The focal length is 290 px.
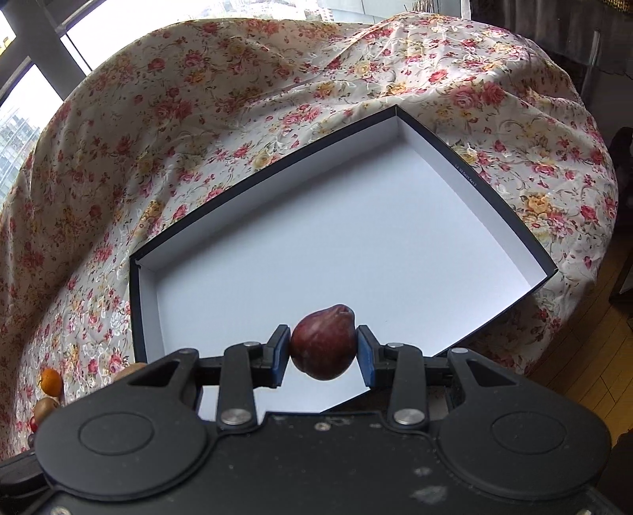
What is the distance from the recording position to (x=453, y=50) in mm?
285

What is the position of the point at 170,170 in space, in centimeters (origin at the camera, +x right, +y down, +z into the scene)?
(-21.4, -12.2, 35.6)

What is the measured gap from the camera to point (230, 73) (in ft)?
1.190

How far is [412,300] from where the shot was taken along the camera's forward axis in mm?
208

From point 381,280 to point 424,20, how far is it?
44.7 cm

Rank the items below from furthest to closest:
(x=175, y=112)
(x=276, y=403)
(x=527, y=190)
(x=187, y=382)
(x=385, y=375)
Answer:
(x=175, y=112) > (x=527, y=190) > (x=276, y=403) > (x=385, y=375) > (x=187, y=382)

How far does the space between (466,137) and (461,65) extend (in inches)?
3.91

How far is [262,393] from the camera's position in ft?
0.663

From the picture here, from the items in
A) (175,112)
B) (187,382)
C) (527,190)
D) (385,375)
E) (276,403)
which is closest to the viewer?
(187,382)

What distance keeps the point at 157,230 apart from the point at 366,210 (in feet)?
0.863

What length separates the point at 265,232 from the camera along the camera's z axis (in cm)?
26.8

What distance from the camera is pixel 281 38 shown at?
0.387 m

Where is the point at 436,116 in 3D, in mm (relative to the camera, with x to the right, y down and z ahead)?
(114, -146, 263)

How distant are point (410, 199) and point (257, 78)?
32.2 centimetres

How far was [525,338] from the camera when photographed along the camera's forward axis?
17.8cm

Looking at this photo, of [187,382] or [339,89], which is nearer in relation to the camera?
[187,382]

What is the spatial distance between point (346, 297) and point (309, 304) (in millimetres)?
30

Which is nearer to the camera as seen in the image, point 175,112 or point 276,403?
point 276,403

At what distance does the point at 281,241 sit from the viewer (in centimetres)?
26.0

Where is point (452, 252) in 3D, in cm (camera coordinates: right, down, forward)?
(9.9, -0.5, 21.5)

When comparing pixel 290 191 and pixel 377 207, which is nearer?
pixel 377 207

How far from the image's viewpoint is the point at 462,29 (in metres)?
0.308

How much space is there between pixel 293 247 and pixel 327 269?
0.127 ft
